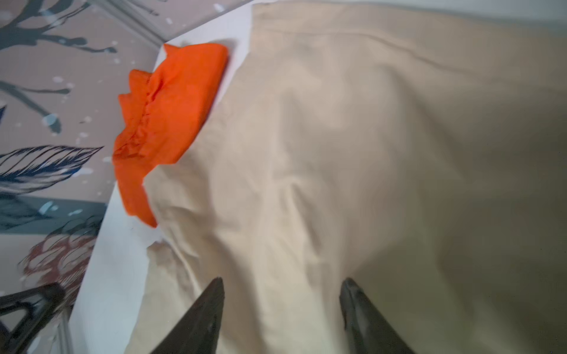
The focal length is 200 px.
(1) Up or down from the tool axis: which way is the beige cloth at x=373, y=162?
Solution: Up.
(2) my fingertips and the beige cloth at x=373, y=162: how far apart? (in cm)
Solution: About 10.9 cm.
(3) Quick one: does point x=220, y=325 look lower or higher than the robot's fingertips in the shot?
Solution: Lower.
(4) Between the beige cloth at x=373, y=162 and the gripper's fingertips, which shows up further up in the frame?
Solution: The beige cloth at x=373, y=162.
